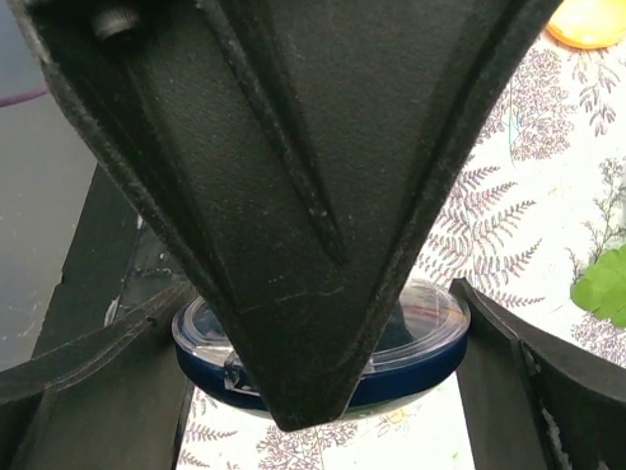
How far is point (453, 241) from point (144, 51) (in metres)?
0.32

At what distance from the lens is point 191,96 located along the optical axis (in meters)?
0.07

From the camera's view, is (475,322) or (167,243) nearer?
(167,243)

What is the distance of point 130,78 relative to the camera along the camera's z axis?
6.8 cm

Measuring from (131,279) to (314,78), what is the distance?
356 millimetres

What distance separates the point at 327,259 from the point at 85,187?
1.318ft

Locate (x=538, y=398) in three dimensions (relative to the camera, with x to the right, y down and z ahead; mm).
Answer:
(39, 28, 84)

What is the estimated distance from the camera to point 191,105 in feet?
0.23

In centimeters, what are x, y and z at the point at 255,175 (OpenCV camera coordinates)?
(-0.8, -0.9, 7.4)

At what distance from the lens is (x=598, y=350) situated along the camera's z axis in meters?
0.32

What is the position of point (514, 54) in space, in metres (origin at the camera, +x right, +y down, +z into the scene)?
(0.025, -0.022, 0.060)

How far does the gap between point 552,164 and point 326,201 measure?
350mm

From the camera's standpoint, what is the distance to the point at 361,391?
0.10m

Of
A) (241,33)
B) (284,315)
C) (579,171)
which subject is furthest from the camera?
(579,171)

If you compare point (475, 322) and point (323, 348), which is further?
point (475, 322)

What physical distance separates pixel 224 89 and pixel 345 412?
0.207 feet

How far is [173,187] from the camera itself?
0.242 ft

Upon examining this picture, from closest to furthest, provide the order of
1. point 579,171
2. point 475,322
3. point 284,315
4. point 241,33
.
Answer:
point 241,33
point 284,315
point 475,322
point 579,171

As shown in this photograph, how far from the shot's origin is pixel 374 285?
78 millimetres

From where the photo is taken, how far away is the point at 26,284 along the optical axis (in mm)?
403

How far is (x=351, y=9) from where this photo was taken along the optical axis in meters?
0.06

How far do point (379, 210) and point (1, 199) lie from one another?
0.46 metres

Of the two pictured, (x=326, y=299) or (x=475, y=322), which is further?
(x=475, y=322)
